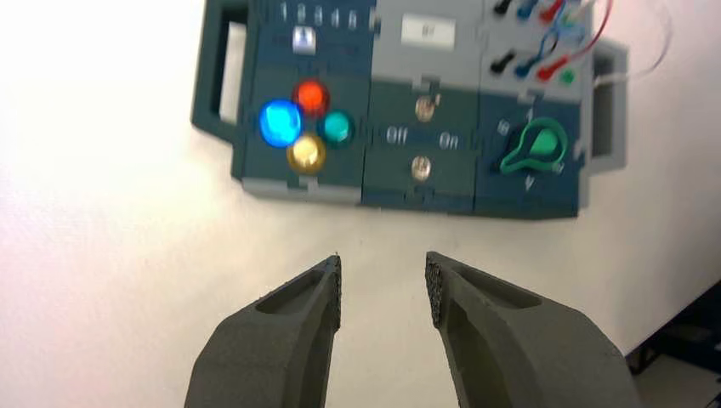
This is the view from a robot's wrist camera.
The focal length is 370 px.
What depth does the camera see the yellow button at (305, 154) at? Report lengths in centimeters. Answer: 30.3
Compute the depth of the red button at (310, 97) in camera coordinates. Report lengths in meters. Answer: 0.306
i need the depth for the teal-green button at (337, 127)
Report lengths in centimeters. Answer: 30.7
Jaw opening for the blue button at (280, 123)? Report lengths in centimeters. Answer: 3.6
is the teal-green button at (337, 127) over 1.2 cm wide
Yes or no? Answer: yes
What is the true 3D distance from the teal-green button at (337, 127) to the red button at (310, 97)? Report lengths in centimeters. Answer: 3.3
